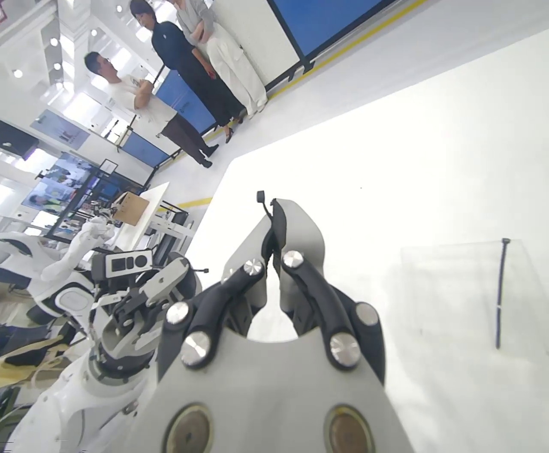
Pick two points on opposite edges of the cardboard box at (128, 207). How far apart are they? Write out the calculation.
Real span: about 22.9 cm
Edge pixels: (121, 221), (135, 194)
Span in pixels = sqrt((135 - 121)^2 + (221 - 194)^2) = 30 px
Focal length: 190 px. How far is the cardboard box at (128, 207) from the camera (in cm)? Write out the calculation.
Depth = focal length * real span / span in pixels = 190 * 22.9 / 30 = 145.0 cm
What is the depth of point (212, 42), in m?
1.917
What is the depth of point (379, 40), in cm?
163.8
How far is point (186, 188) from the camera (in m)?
3.023
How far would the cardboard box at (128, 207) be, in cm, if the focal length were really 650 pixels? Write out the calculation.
Depth = focal length * real span / span in pixels = 650 * 22.9 / 30 = 496.2 cm
